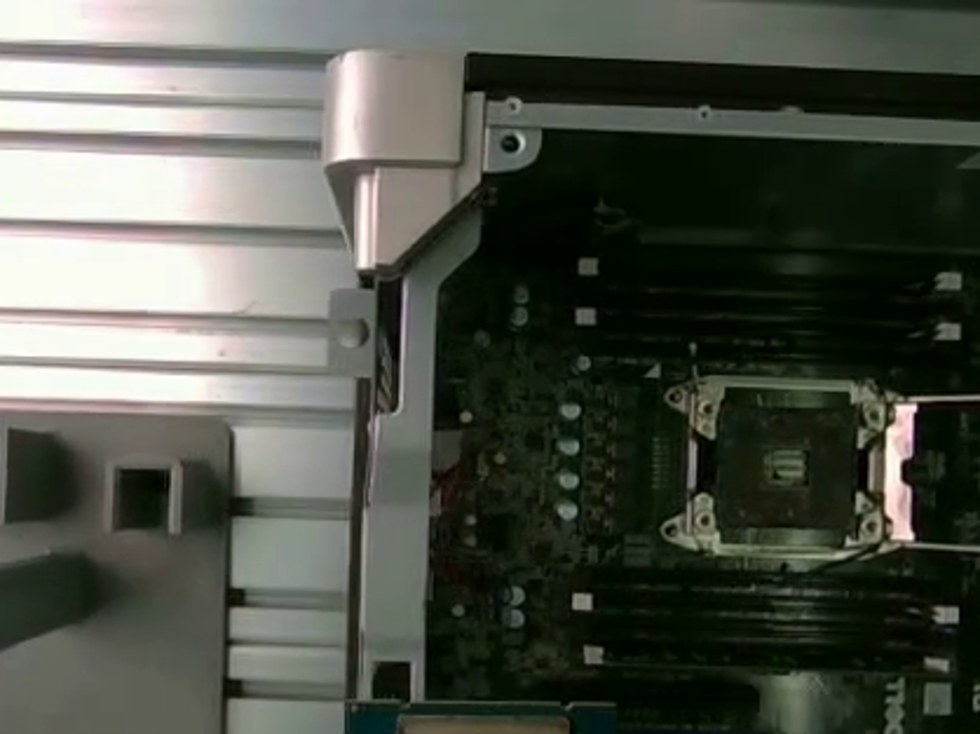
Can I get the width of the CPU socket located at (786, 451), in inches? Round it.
Approx. 3 inches.
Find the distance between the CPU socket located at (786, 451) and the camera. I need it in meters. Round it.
Approx. 0.39 meters.
